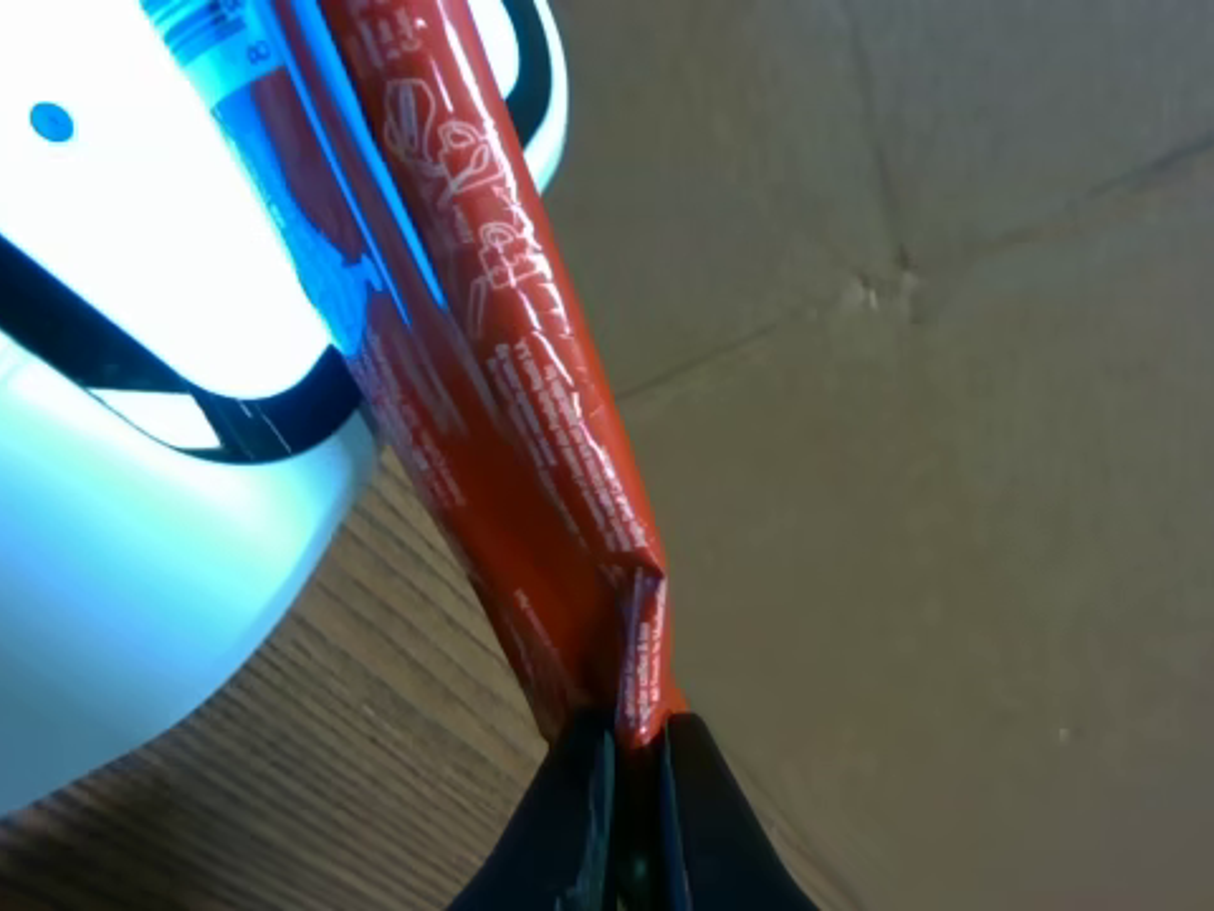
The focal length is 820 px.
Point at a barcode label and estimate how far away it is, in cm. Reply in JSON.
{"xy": [203, 51], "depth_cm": 6.9}
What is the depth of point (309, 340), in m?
0.084
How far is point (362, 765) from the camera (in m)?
0.158
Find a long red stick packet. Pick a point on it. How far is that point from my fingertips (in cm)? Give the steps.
Where the fingertips would meet: pixel (646, 753), depth ≈ 9.5 cm
Long red stick packet: pixel (347, 87), depth ≈ 6.9 cm
Ahead = object depth − fingertip depth = 6.9 − 9.5 = -2.6 cm
Right of the fingertips ≈ -2.5 cm
Down from the fingertips ≈ -6.6 cm
Total distance = √(ahead² + right² + down²) = √((-2.6)² + (-2.5)² + (-6.6)²) = 7.5 cm
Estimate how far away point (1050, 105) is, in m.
0.182
